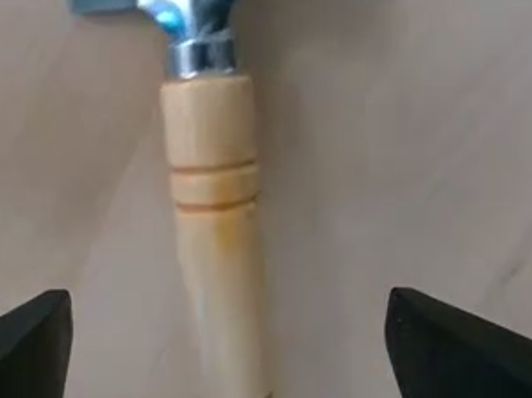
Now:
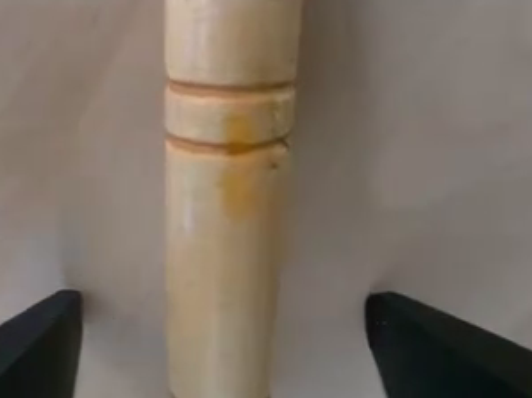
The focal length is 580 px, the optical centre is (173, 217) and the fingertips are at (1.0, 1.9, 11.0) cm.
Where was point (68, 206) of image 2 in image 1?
[101, 275]
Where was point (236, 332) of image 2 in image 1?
[242, 337]
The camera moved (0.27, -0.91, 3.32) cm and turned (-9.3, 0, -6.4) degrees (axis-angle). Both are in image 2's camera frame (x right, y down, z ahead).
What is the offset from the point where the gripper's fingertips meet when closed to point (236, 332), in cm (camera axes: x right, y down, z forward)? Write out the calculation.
Same point in image 1: (242, 337)
Lens distortion: small
Without the rotation = (242, 337) rotated by (9.3, 0, 6.4) degrees = (232, 248)
Disparity in y = 248 - 332 = -84 px
Pixels from centre = 248 - 217 = 31 px
Depth = (focal length × move down - pixels from centre × move ahead) / disparity = (580 × (-0.91) - 31 × 3.32) / (-84) = (-527.8 - 102.92) / (-84) = -630.72 / (-84) = 7.5 cm
Right of the camera = (x - centre x) × depth / focal length = (236 - 173) × 7.5 / 580 = 0.8 cm
Down from the camera = (y - centre y) × depth / focal length = (332 - 217) × 7.5 / 580 = 1.5 cm
Offset = (right, down, depth) - fingertips = (0.8, 1.5, 7.5) - (1.0, 1.9, 11.0) = (-0.2, -0.4, -3.5) cm
Would closing now pinch that exact spot? maybe
